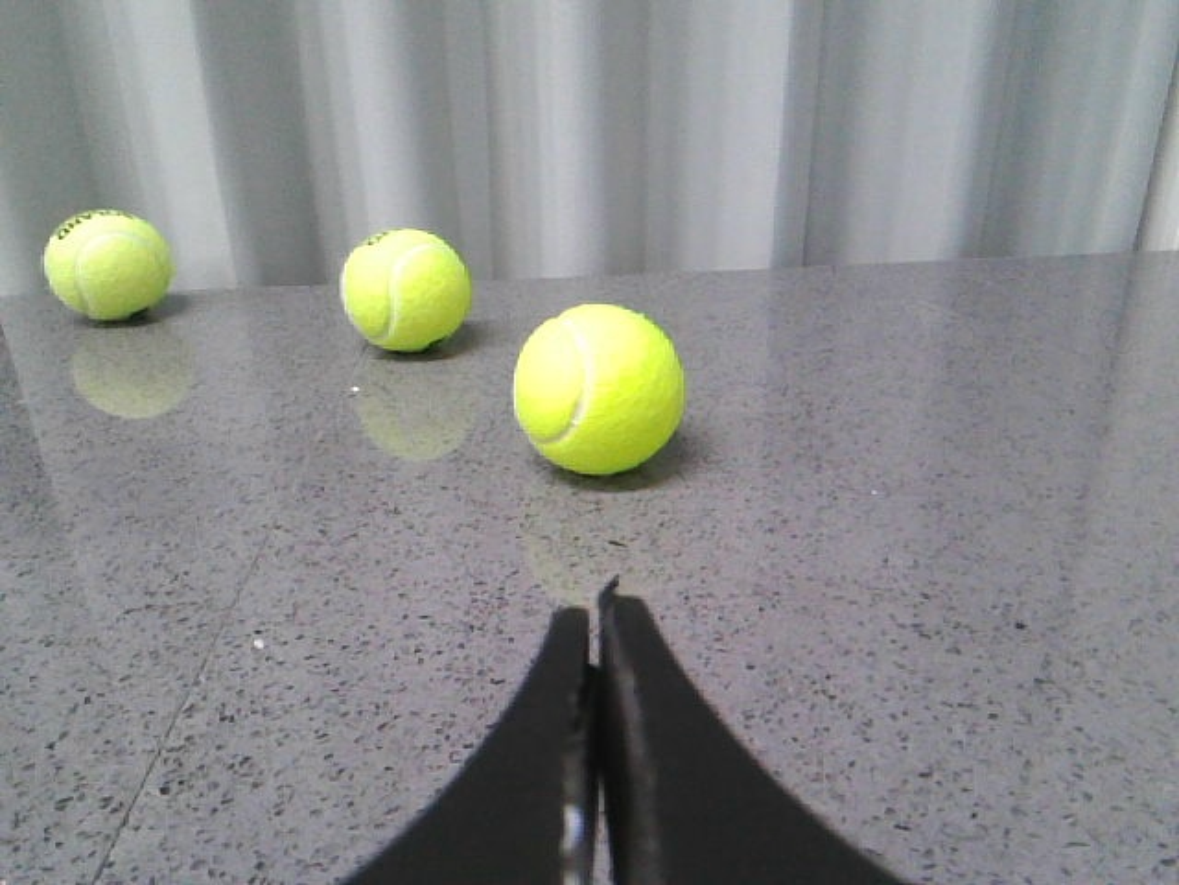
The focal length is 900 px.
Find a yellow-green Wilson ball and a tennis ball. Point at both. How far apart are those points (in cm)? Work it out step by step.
Yellow-green Wilson ball: pixel (402, 281), depth ≈ 45.8 cm
Tennis ball: pixel (599, 373), depth ≈ 32.6 cm
Offset in the image plane ≈ 11.1 cm
Depth offset = 45.8 − 32.6 = 13.2 cm
Total distance = √(offset in the image plane² + depth offset²) = √(11.1² + 13.2²) = 17.2 cm
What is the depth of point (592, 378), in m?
0.326
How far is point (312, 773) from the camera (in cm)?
21.9
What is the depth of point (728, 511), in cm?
33.0
